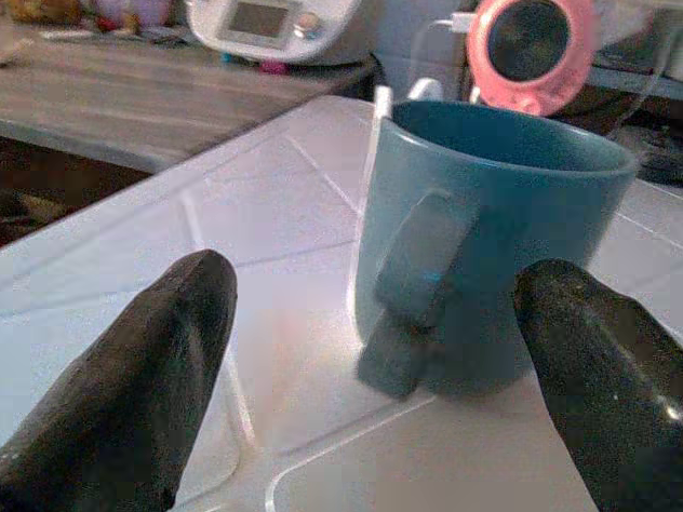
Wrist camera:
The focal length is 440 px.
i need the depth for the spot at pixel (x=195, y=319)
A) 0.08 m
B) 0.04 m
C) 0.27 m
D) 0.14 m
A)
Estimate the distance that separates the spot at pixel (x=451, y=224) and the spot at pixel (x=470, y=46).
A) 0.45 m
B) 0.83 m
A)
what is distance of the spot at pixel (x=470, y=46) to the camera
A) 0.16 m
B) 0.33 m
C) 0.49 m
D) 0.23 m
C)
Let me know whether the spot at pixel (x=451, y=224) is farther from the camera than 0.062 m.
A) Yes
B) No
A)
